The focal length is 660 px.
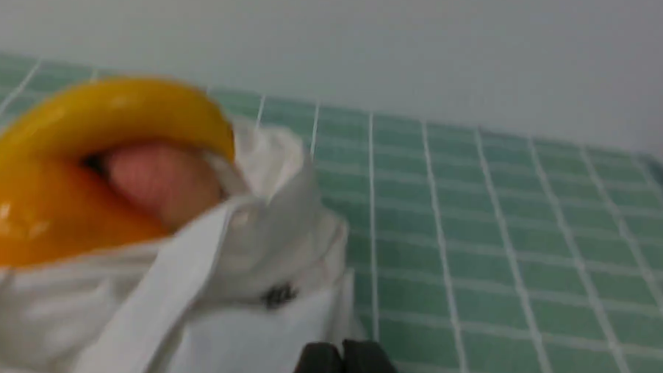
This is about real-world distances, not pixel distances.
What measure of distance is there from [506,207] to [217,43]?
26.5 cm

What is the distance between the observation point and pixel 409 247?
0.43 m

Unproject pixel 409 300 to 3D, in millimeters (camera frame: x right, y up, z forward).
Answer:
(45, -67, 389)

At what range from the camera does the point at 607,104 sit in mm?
572

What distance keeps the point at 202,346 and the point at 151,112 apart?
0.14 meters

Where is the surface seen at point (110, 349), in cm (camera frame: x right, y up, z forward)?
(-7.3, -5.4, 21.5)

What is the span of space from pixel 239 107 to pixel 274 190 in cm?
26.0

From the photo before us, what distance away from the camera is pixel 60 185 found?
283 mm

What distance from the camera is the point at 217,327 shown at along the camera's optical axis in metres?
0.23

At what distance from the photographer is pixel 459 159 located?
0.55 m

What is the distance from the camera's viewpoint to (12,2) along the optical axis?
0.54m

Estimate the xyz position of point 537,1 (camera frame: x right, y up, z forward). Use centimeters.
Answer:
(15.4, 13.8, 51.3)

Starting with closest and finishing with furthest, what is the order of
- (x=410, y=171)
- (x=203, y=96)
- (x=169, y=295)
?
(x=169, y=295), (x=203, y=96), (x=410, y=171)

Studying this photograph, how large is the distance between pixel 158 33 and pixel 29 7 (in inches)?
4.09

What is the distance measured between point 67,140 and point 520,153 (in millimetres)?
389

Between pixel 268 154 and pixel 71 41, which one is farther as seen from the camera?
pixel 71 41

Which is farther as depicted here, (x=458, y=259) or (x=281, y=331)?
(x=458, y=259)

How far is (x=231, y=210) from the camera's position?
0.834ft

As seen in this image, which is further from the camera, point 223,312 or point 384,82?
point 384,82

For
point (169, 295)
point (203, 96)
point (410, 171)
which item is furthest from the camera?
point (410, 171)

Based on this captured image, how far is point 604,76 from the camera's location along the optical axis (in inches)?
21.87

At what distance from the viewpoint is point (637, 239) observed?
0.50 m

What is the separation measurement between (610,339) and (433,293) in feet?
0.35
